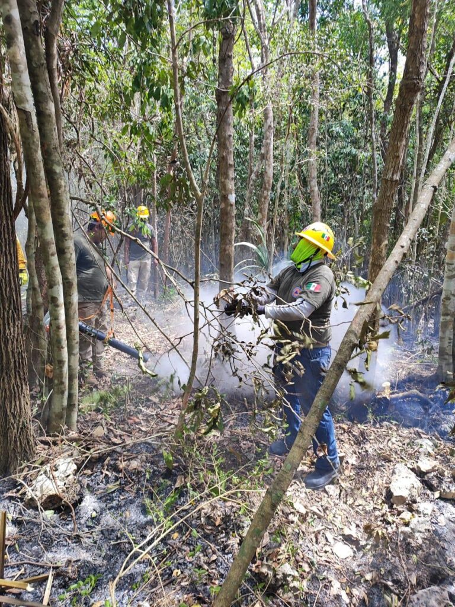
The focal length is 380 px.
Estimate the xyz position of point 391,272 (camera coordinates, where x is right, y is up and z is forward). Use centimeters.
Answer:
(76, 14, 178)

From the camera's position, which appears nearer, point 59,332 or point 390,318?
point 390,318

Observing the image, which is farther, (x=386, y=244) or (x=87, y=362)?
(x=87, y=362)

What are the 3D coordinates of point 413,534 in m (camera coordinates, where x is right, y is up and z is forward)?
(1.36, -1.69, 2.81)

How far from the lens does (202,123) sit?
10.7 m

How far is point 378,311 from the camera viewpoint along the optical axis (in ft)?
7.71

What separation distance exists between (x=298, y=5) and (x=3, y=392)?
9811mm

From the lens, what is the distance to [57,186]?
8.91 ft

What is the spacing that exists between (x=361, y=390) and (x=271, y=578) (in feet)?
8.95

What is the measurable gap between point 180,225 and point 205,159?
207cm

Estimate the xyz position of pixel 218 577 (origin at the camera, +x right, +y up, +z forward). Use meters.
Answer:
(-0.05, -1.66, 2.33)

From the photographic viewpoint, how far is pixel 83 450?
9.75ft

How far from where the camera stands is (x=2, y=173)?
2.52 m

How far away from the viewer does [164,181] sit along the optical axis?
10.4 feet

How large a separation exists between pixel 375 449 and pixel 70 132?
25.3 feet

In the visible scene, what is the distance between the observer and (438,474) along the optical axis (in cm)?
343

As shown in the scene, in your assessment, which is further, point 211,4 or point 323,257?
point 323,257

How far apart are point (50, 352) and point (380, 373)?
4.08m

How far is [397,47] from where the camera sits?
7.74 meters

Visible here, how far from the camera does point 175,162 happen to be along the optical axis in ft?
10.0

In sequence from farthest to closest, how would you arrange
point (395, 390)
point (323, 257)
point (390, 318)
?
point (395, 390) → point (323, 257) → point (390, 318)

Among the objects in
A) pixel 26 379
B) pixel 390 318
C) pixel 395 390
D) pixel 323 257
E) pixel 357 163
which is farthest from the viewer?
pixel 357 163

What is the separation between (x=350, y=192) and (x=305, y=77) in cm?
365
